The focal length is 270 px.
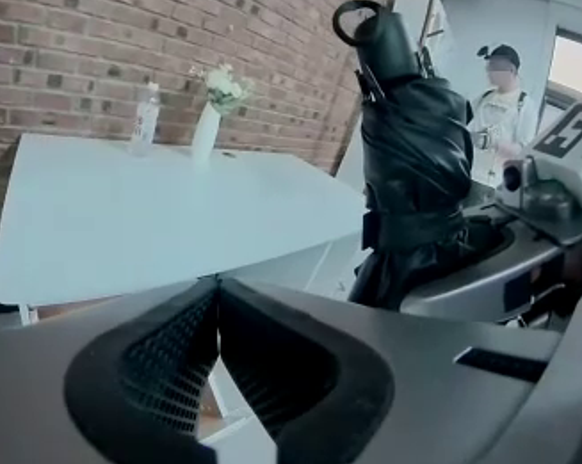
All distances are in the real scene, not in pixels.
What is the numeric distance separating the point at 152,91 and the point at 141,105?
0.05m

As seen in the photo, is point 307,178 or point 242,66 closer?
point 242,66

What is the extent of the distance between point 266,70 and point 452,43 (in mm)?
1930

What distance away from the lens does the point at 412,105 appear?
0.15 m

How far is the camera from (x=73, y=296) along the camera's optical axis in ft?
0.92

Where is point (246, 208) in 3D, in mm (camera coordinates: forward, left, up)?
(693, 112, 57)

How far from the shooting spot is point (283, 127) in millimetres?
1287

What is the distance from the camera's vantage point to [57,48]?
0.41 metres

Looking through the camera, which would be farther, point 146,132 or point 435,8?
point 435,8

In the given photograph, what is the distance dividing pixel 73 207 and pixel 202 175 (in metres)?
0.42

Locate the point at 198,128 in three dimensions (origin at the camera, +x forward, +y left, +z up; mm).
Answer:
(789, 293, 330)

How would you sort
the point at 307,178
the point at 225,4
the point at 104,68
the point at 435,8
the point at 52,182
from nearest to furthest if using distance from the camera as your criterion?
the point at 52,182, the point at 104,68, the point at 225,4, the point at 307,178, the point at 435,8

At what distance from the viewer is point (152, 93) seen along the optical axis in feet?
1.94

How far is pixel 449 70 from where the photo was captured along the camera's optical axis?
206.1cm

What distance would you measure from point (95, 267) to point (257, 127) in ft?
3.24

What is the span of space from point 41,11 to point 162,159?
56.2 centimetres

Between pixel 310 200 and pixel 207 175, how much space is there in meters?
0.36

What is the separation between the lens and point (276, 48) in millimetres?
965

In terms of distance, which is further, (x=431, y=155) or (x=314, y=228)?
(x=314, y=228)

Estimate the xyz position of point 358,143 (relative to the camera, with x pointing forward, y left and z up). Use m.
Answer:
(1.764, -0.468, 0.567)

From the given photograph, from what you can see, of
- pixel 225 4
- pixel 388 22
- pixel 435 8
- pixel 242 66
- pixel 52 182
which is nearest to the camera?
pixel 388 22

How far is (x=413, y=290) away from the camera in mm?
161

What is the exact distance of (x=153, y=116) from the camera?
627 millimetres
